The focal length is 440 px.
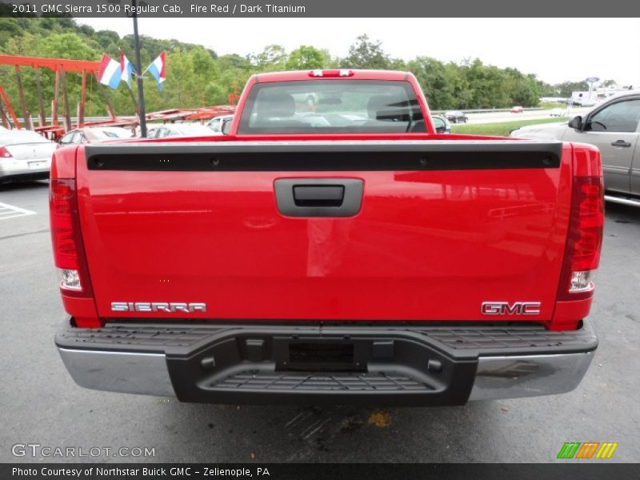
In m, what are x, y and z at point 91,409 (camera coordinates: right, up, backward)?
(-1.46, -1.08, -2.84)

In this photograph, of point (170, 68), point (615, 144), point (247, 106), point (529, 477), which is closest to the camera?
point (529, 477)

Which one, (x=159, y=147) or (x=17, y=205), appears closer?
(x=159, y=147)

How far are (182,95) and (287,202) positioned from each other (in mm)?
50197

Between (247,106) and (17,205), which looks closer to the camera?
(247,106)

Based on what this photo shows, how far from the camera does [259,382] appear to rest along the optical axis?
191cm

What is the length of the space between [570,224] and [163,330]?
179 centimetres

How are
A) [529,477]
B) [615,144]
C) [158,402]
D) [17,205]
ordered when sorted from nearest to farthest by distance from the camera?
[529,477]
[158,402]
[615,144]
[17,205]

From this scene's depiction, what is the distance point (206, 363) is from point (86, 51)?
5884 cm

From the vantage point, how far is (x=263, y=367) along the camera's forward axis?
195 cm

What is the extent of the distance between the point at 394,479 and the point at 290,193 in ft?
5.02

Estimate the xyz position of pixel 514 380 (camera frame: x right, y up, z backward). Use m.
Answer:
(0.82, -0.59, -1.87)

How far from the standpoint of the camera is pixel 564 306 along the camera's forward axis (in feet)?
6.25

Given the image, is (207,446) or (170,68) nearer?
(207,446)

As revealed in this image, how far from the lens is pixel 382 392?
6.01 feet

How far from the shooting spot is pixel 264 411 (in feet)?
9.09

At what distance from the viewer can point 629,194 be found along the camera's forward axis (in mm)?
7004

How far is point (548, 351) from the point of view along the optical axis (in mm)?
1839

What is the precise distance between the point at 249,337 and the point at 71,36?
5856 cm

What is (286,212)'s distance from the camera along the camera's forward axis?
1.82 m

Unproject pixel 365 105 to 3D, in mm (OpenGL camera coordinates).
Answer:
(411, 1225, -4043)

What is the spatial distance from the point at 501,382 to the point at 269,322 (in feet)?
3.36

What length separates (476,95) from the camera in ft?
260
